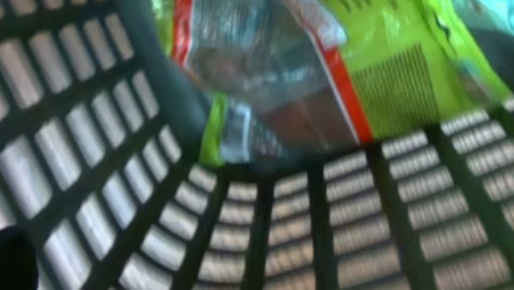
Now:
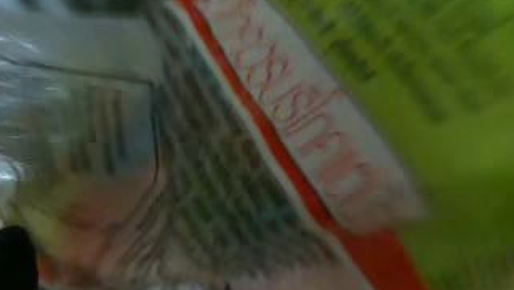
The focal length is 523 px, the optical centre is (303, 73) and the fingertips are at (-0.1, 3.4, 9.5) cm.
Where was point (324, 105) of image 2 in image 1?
[315, 8]
